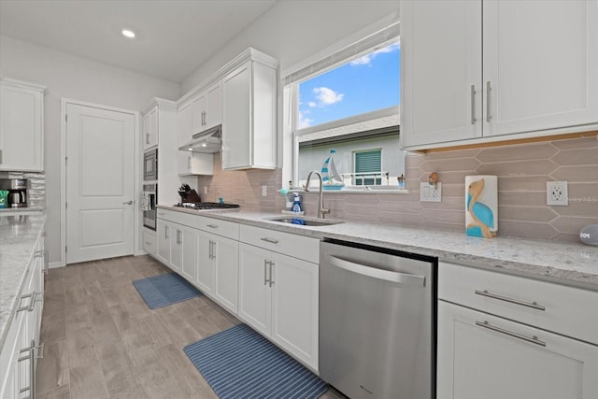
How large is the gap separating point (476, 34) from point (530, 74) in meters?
0.30

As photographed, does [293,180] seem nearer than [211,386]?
No

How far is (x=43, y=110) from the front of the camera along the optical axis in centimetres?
380

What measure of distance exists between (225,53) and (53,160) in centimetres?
285

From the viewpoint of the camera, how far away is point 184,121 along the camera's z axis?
4055 mm

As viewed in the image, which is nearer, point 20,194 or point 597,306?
point 597,306

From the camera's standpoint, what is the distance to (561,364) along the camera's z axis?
0.85m

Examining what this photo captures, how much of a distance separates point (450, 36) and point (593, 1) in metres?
0.48

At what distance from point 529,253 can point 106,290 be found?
12.2ft

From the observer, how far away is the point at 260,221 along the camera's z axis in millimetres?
2025

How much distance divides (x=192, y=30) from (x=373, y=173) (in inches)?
115

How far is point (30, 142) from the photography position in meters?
3.65

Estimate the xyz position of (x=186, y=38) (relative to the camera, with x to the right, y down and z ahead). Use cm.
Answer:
(-145, -208, 363)

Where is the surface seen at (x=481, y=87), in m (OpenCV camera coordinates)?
(0.82, -0.50, 1.26)

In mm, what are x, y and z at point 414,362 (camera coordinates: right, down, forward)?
(477, 673, 1162)

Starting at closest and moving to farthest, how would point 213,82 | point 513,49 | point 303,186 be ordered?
1. point 513,49
2. point 303,186
3. point 213,82

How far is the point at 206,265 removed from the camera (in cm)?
273

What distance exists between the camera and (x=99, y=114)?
14.2 feet

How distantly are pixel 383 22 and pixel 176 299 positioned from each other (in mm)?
3048

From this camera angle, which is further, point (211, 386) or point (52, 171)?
point (52, 171)

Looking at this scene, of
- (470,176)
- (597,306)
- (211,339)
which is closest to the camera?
(597,306)

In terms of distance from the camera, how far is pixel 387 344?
125 centimetres

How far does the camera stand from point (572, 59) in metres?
1.04
